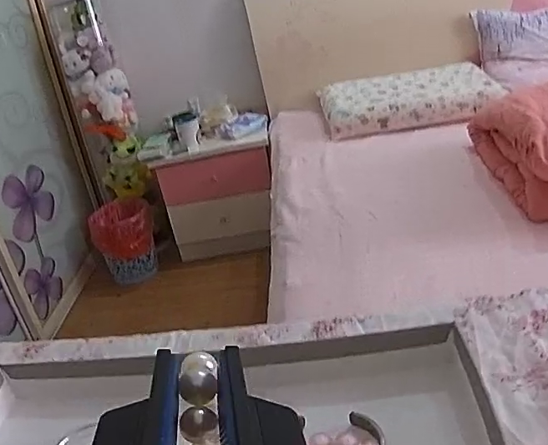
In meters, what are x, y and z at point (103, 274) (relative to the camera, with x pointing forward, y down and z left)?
(2.127, 0.223, 0.731)

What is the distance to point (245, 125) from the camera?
1989 mm

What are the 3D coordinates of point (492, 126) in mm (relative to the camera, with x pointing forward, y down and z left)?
(1269, -252, -585)

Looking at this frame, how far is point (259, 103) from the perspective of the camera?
218.4cm

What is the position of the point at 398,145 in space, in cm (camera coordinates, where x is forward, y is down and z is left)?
(157.8, -23.9, -39.5)

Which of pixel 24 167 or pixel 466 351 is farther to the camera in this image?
pixel 24 167

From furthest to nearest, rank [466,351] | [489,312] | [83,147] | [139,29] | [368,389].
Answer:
[83,147]
[139,29]
[489,312]
[368,389]
[466,351]

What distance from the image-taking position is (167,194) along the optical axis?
1.98 meters

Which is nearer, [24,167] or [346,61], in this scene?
[24,167]

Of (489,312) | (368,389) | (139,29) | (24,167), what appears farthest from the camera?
(139,29)

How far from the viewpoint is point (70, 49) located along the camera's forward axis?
189.0 centimetres

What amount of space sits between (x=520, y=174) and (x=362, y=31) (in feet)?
3.54

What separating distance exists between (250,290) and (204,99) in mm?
880

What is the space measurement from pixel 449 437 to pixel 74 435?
0.23m

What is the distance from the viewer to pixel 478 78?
1.77 meters

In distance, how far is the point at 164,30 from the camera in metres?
2.06

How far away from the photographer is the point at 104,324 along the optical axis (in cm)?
179.0

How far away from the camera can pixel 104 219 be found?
2.02 meters

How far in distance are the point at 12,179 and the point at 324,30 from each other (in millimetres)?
1335

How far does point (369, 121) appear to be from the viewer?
1.69m

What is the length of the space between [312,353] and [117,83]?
1.91 m

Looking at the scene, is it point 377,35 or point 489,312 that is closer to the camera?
point 489,312

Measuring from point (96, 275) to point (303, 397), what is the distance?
1.97 meters
